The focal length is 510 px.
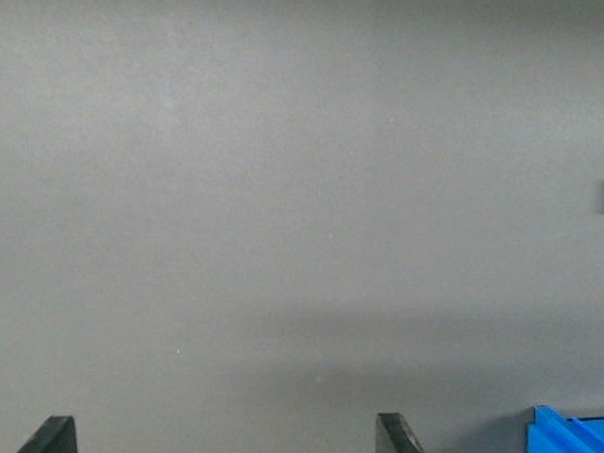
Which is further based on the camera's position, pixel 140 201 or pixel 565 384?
pixel 565 384

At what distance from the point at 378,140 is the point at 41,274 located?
15.48 inches

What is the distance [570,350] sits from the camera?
0.59m

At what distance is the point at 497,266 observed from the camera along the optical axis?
0.58 metres

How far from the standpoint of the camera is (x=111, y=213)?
0.54 meters

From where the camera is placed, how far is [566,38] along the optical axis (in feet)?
1.85

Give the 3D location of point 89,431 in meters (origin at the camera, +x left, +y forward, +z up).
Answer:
(0.243, 0.554, -0.234)

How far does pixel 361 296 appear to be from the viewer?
22.32 inches

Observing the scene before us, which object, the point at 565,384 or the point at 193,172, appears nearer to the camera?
the point at 193,172

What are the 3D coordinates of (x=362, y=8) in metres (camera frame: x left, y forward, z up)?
(-0.061, 0.545, 0.224)

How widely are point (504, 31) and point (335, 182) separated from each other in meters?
0.23

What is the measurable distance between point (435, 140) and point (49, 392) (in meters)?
0.51

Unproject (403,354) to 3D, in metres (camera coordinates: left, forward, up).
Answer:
(-0.113, 0.575, -0.144)

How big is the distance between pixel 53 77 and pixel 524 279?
0.55 m

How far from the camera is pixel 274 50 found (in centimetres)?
54.1

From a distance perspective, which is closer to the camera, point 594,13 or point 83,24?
point 83,24

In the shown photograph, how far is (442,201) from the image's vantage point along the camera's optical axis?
566 mm

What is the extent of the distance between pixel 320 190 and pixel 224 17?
0.20 meters

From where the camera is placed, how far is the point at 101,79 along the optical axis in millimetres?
529

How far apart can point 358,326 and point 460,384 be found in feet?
0.44

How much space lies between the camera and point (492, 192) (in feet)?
1.87
